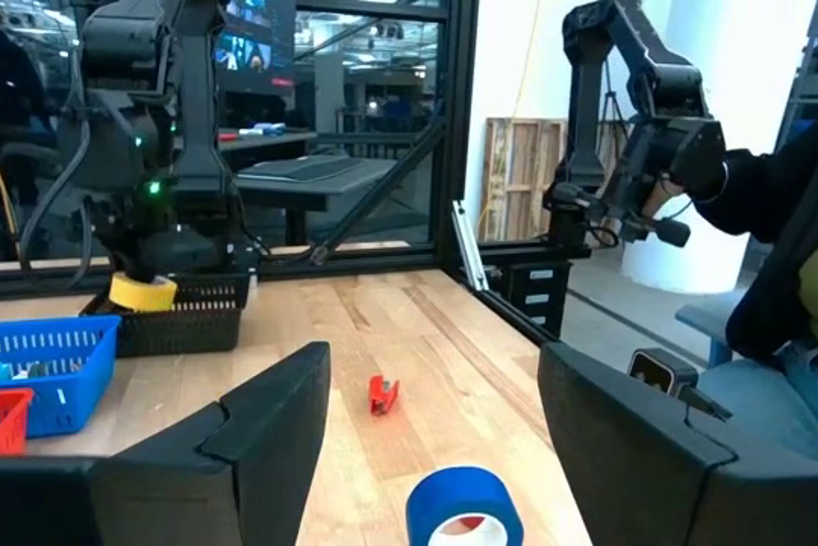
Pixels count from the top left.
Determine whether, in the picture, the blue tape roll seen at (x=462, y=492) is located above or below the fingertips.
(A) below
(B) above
A
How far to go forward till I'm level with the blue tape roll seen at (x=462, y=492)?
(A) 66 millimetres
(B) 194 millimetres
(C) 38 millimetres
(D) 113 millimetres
D
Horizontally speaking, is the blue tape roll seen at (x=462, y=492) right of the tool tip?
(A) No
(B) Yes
B
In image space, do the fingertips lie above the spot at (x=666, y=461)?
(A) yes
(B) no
A
